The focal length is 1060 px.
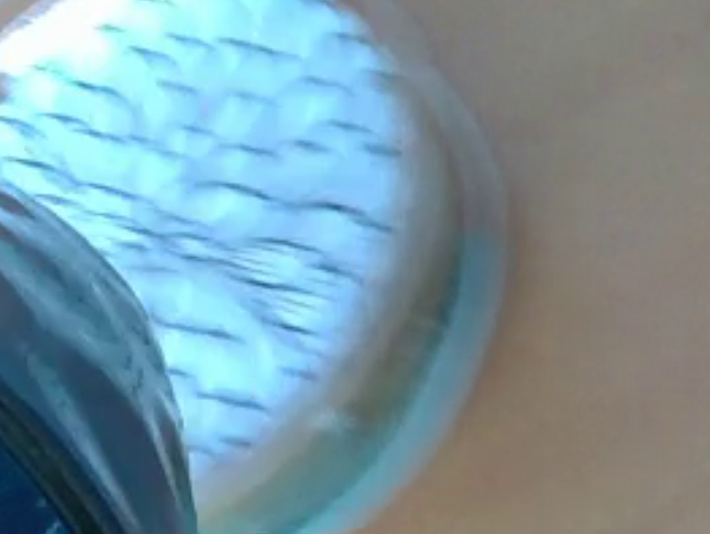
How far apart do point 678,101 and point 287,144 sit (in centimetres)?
12.1

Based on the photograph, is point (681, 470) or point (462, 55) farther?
point (462, 55)

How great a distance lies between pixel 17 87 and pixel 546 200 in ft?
0.63

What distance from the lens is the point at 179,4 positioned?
363 millimetres

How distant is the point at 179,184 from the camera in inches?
13.86

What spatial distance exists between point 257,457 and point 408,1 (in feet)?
0.67

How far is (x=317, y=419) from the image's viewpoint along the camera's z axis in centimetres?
27.8

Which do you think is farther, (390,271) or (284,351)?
(284,351)

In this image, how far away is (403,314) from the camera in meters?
0.28

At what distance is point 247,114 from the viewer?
352 millimetres

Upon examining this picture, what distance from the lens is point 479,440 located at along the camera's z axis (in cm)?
32.4

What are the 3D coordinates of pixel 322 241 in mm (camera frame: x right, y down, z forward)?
(-10, -8, 318)

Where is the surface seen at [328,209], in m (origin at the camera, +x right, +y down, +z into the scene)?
(-0.009, -0.018, 0.321)

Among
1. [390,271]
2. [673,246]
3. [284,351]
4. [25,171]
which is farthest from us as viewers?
[25,171]

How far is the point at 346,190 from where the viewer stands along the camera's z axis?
31.8cm

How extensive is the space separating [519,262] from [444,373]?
0.159 feet

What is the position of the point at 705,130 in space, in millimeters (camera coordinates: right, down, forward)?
(104, -41, 339)

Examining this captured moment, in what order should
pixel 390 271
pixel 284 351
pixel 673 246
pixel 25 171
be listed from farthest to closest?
1. pixel 25 171
2. pixel 673 246
3. pixel 284 351
4. pixel 390 271

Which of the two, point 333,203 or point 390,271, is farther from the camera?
point 333,203

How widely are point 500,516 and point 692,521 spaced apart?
1.95 inches

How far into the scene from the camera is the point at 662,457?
304mm

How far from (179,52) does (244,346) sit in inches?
4.58

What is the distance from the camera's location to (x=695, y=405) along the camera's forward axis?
0.31m
